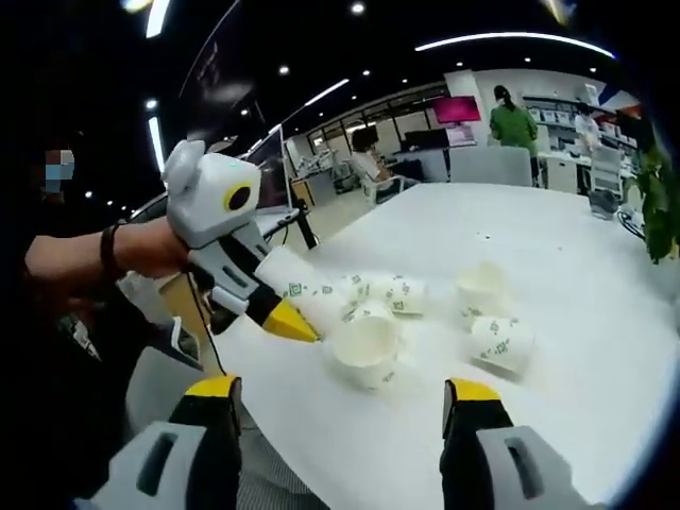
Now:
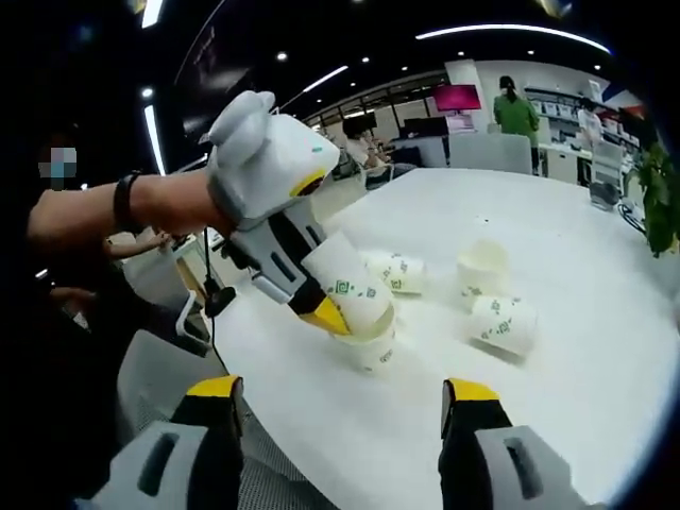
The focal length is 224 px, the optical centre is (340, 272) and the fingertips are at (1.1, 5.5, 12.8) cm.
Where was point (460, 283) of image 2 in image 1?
[461, 304]
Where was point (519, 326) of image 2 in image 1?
[517, 345]
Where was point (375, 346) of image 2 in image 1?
[378, 367]
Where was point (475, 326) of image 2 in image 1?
[474, 346]
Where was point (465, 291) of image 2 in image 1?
[466, 312]
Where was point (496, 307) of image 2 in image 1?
[495, 328]
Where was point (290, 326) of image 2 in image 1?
[284, 344]
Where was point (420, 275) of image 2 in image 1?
[421, 296]
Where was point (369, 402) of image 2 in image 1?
[371, 419]
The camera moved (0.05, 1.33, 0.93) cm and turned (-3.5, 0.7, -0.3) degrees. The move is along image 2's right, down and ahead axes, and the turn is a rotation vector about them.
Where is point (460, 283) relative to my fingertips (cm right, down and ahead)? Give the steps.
Same point in image 1: (461, 304)
Lens distortion: too large to triangulate
Estimated depth ≈ 27.5 cm
Right of the camera ≈ 16.4 cm
Down from the camera ≈ 1.6 cm
From the fingertips = (right, down, depth) - fingertips = (16.4, 1.6, 27.5) - (1.1, 5.5, 12.8) = (15.3, -3.9, 14.7) cm
Between the fingers? no
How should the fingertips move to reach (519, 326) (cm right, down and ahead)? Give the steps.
Same point in image 1: (517, 345)
Lens distortion: too large to triangulate
Estimated depth ≈ 17.6 cm
Right of the camera ≈ 18.9 cm
Down from the camera ≈ 5.8 cm
From the fingertips = (right, down, depth) - fingertips = (18.9, 5.8, 17.6) - (1.1, 5.5, 12.8) = (17.8, 0.3, 4.8) cm
Between the fingers? no
